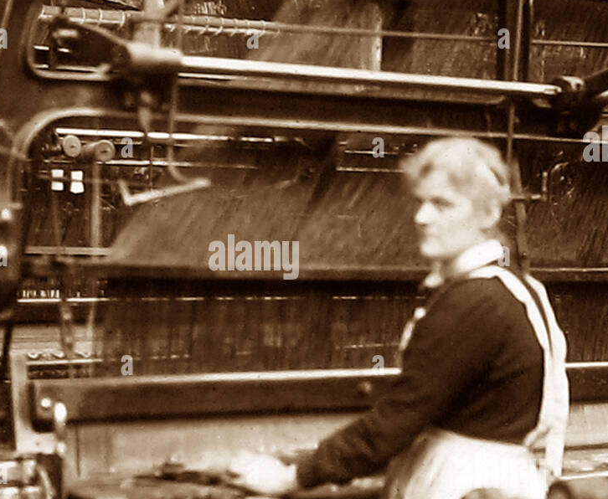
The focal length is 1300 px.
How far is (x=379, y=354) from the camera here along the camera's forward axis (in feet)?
11.1

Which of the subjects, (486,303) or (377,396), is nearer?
(486,303)

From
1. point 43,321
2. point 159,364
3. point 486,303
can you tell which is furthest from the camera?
point 43,321

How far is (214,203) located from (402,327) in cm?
65

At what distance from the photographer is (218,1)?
4.97 metres

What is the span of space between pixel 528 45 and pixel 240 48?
102 centimetres

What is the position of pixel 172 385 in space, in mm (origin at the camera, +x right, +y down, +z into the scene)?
(-297, 308, 2933)

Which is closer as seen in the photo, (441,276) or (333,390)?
(441,276)

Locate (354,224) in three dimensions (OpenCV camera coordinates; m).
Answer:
(0.13, -0.06, 3.39)

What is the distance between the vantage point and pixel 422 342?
2469 millimetres

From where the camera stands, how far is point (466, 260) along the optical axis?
2517 millimetres

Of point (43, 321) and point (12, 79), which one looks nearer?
point (12, 79)

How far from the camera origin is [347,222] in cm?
338

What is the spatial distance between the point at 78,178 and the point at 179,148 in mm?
1108

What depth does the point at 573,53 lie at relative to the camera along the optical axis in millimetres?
3911

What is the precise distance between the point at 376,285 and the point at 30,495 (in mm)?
1081

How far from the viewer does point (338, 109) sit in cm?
312

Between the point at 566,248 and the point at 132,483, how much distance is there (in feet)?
5.37

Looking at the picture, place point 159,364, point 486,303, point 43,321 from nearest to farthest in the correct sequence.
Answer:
point 486,303
point 159,364
point 43,321

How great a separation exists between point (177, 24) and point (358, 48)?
738 mm

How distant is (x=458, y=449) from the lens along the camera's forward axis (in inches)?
98.9

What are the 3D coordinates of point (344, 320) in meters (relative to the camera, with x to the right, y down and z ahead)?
(0.10, 0.18, 3.33)

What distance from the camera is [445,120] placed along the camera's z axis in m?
3.26
